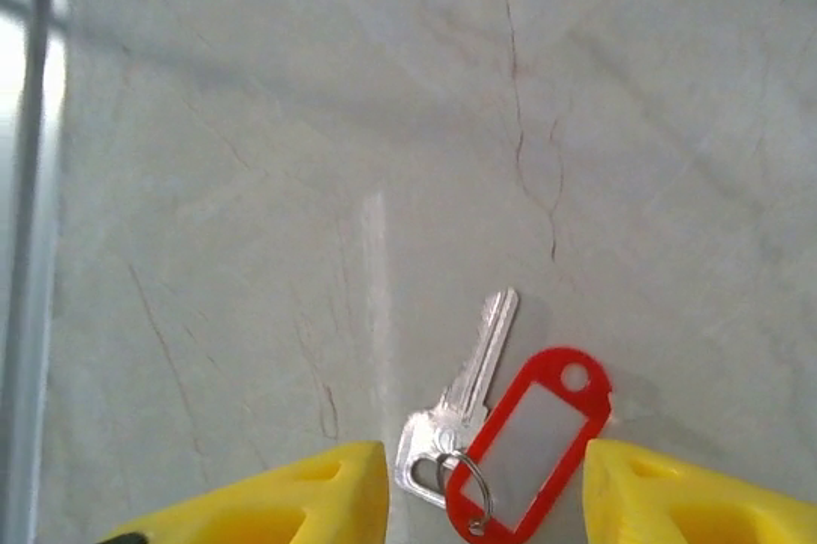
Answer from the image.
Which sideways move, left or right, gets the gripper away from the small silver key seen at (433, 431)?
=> right
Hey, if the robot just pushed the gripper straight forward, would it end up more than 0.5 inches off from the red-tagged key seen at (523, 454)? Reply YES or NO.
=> YES.
